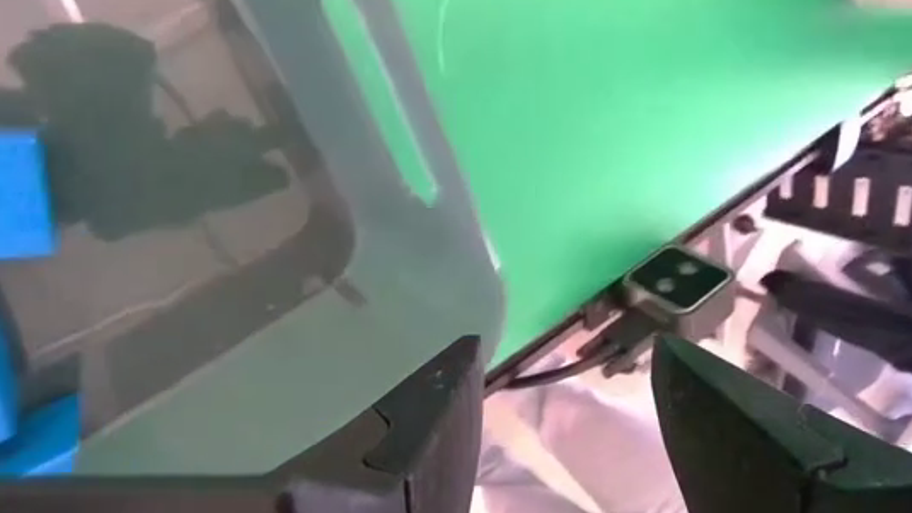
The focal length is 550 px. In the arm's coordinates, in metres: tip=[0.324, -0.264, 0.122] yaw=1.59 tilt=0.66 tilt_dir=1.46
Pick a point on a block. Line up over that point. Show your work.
Block: at (9, 229)
Going straight down, the gripper lands at: (437, 277)
Gap right in the image ≈ -0.085 m
Gap up in the image ≈ 0.018 m
Image right, in the arm's axes = (cos(yaw), sin(yaw)) = (cos(1.59), sin(1.59)) = (-0.019, 1.000)
Image up, in the arm's axes = (-sin(yaw), cos(yaw)) = (-1.000, -0.019)
Move = gap right × image right + gap up × image up = -0.085 × (-0.019, 1.000) + 0.018 × (-1.000, -0.019) = (-0.016, -0.085) m
Goal = tip + move = (0.324, -0.264) + (-0.016, -0.085) = (0.308, -0.349) m
Length of the move = √((-0.016)² + (-0.085)²) = 0.086 m
Lined up before moving (within 0.02 m)? 0.086 ≥ 0.02, so no
